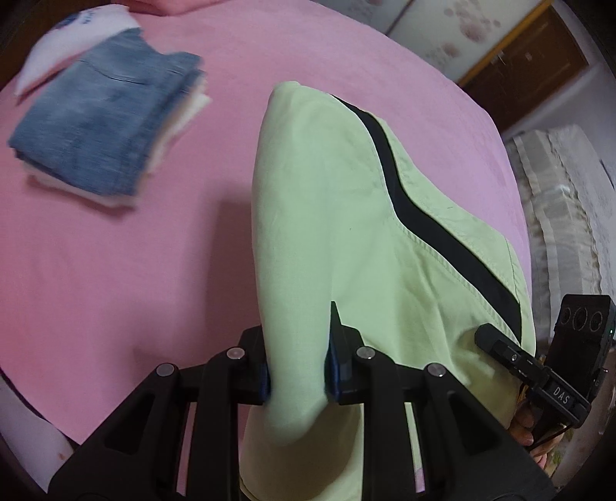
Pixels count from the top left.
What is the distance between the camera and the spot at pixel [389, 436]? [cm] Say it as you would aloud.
Four centimetres.

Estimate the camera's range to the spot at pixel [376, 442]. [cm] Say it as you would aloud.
Four centimetres.

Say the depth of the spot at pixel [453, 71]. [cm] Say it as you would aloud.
One hundred thirty-one centimetres.

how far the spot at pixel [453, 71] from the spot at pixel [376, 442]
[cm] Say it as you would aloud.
Two hundred forty-one centimetres.

